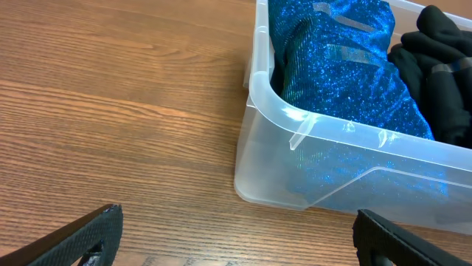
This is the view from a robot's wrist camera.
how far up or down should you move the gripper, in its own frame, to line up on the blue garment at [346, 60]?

The gripper should go 0.040 m up.

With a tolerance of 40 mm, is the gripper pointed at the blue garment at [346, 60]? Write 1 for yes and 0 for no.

0

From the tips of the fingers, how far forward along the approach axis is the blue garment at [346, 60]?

Something like 0.132 m.

